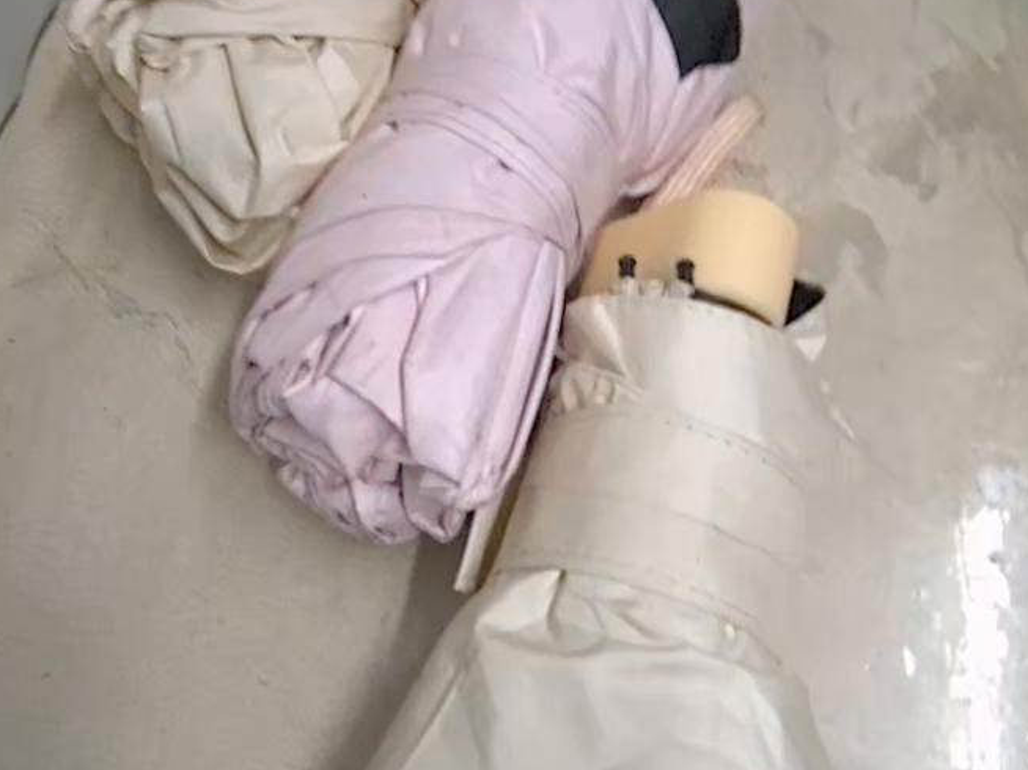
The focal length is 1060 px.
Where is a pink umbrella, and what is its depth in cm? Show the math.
Position in the image: (572, 44)
Edges: (391, 85), (610, 212)
Span in the image = √((610 − 391)² + (212 − 85)²) = 253 px
Real span ≈ 5.2 cm
Depth = focal length × real span ÷ span in the image = 1060 × 5.2 ÷ 253 = 21.8 cm
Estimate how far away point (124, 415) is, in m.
0.250
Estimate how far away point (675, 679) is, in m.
0.170
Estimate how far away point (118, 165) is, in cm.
27.5
